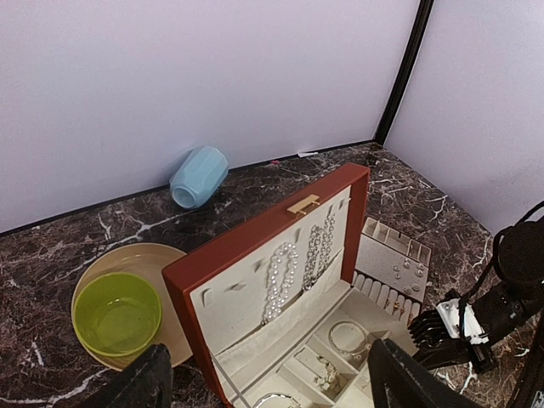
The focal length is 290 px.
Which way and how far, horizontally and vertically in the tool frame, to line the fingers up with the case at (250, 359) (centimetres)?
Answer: To center the case at (250, 359) on the tool axis, the gripper moves 1.8 cm to the left and 16.8 cm down.
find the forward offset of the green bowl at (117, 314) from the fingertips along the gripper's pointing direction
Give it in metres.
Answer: Roughly 0.179 m.
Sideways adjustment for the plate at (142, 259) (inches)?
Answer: Roughly 7.4 in to the left for the plate at (142, 259).
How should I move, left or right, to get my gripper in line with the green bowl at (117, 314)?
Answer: Easy: left.
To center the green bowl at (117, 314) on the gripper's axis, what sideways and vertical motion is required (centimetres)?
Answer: The alignment correction needed for the green bowl at (117, 314) in the tool frame is 19.5 cm to the left and 17.7 cm down.
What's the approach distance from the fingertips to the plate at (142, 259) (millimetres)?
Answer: It's 274 mm.
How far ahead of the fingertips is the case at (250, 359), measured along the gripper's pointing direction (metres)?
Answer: About 0.122 m along the axis.
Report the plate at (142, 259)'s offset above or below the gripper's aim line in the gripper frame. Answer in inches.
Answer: The TCP, moving up or down in the tool frame to center on the plate at (142, 259), needs to go 6.0 in down.
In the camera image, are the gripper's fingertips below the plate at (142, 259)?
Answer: Yes.
